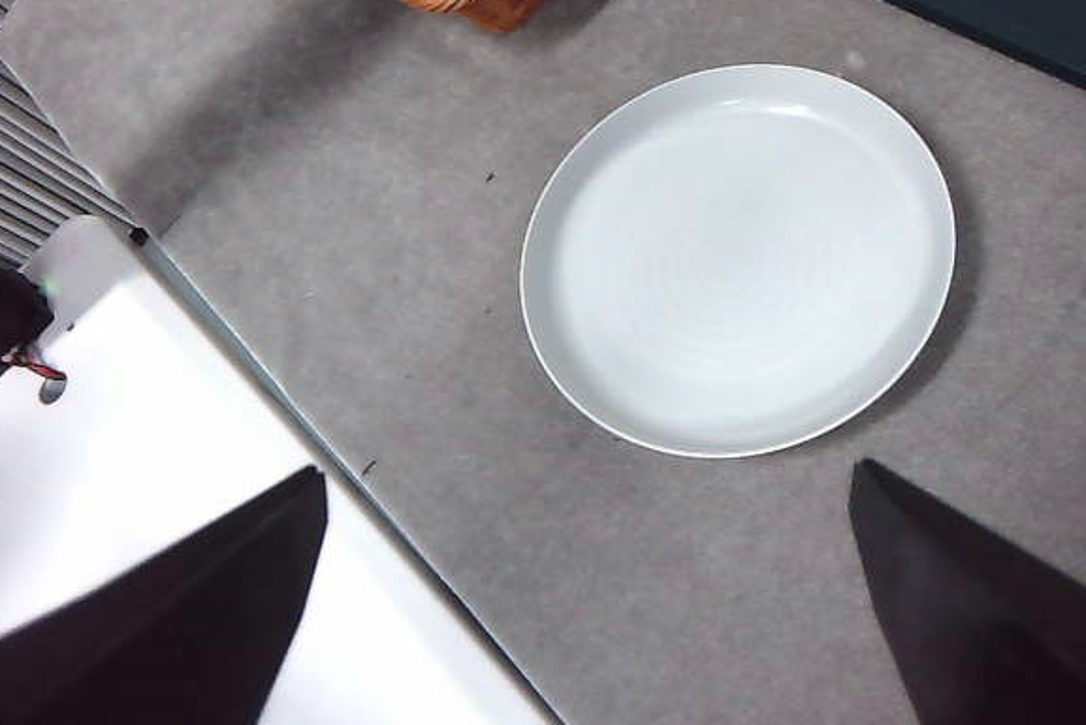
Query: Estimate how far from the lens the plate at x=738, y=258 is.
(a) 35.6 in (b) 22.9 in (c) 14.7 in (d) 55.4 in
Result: (c) 14.7 in
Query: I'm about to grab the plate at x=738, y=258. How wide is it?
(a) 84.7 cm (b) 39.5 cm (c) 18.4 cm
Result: (c) 18.4 cm
